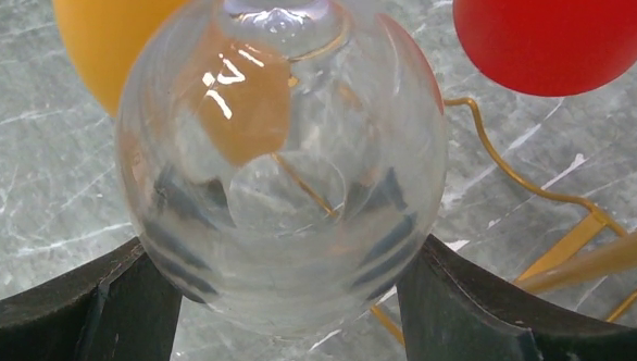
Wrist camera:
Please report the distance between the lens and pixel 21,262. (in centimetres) 39.3 cm
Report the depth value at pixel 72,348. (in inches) 2.9 in
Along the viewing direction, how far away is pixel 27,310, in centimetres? 7.4 cm
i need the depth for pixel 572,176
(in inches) 14.2 in
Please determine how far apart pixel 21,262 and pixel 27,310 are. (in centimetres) 38.2 cm
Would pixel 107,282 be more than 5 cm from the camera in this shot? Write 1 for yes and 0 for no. 1
